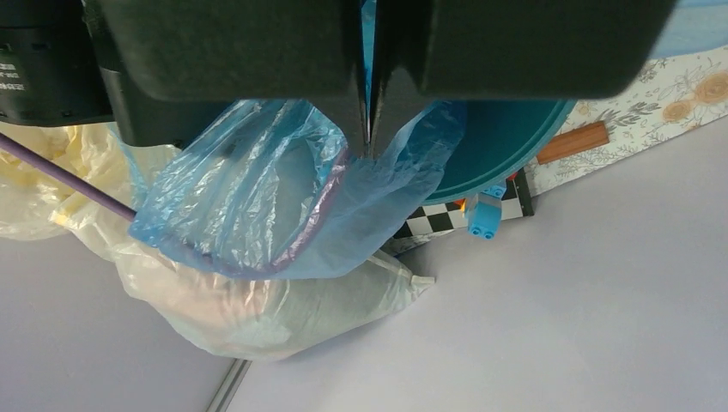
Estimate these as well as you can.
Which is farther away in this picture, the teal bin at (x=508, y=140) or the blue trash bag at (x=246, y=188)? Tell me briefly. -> the teal bin
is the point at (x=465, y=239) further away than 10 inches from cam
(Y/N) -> Y
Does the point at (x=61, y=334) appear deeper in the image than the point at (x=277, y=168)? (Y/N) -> Y
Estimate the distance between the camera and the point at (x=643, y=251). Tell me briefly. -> Maybe 15.3 inches.
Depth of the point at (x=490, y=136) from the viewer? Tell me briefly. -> Close to 12.1 inches.
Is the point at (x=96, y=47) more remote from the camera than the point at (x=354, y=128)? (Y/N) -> Y
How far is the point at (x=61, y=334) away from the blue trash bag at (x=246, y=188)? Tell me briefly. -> I get 27.4 inches.
